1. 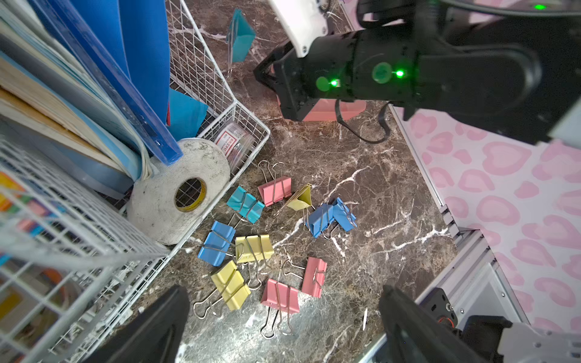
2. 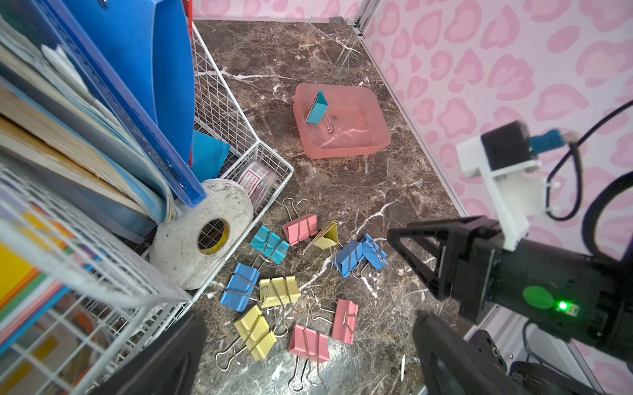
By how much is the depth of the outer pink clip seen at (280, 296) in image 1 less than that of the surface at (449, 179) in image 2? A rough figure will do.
31 centimeters.

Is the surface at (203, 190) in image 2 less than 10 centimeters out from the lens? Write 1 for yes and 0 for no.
0

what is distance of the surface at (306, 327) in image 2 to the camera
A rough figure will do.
31 centimeters.

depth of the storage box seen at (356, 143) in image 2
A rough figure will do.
46 centimeters.

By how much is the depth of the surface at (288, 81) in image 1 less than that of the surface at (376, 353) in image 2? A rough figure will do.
13 centimeters.

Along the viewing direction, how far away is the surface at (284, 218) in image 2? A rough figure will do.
35 centimeters.

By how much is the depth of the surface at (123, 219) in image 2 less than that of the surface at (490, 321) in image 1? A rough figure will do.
8 centimeters.

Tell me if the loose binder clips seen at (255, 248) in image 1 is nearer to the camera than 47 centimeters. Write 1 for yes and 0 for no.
1

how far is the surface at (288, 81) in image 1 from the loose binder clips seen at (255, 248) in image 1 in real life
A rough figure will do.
21 centimeters.

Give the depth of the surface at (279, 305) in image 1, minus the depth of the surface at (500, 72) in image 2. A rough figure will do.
-17 centimeters.

